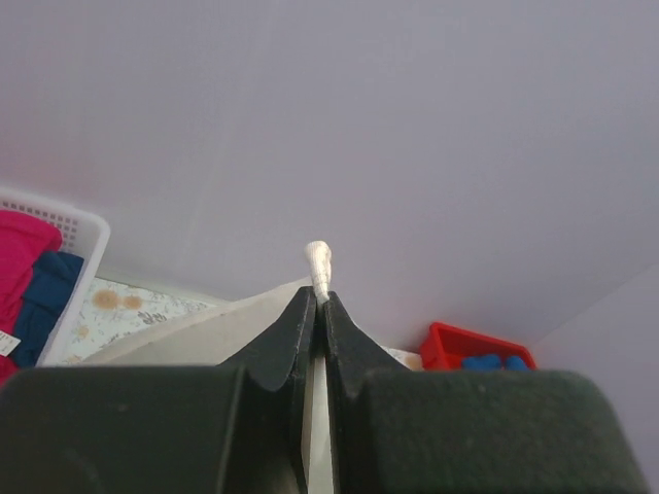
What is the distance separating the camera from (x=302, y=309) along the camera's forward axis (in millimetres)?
119

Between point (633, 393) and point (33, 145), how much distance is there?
1076mm

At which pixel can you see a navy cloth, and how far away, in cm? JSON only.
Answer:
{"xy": [53, 293], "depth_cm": 56.1}

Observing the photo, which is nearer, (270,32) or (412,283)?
(270,32)

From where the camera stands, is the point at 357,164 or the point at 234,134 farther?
the point at 357,164

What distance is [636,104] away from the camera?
0.56 metres

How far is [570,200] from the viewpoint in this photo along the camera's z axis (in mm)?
670

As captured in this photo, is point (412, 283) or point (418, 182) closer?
point (418, 182)

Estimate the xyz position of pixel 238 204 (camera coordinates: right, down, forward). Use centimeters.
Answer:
(-13.1, -7.3, 63.7)

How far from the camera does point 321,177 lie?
0.61 metres

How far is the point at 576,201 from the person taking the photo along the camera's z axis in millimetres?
671

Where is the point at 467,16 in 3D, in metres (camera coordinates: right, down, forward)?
(0.175, -0.280, 0.478)

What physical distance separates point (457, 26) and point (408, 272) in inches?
16.52

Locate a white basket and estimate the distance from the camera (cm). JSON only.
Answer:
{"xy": [84, 232], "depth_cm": 62.5}

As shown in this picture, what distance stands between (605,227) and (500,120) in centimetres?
32.8

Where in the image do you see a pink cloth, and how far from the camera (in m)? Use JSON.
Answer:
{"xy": [21, 257], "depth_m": 0.551}

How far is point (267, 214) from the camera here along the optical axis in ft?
2.15

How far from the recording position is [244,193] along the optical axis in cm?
62.6

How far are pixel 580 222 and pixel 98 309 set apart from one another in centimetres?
82.5

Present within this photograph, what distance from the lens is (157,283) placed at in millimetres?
719
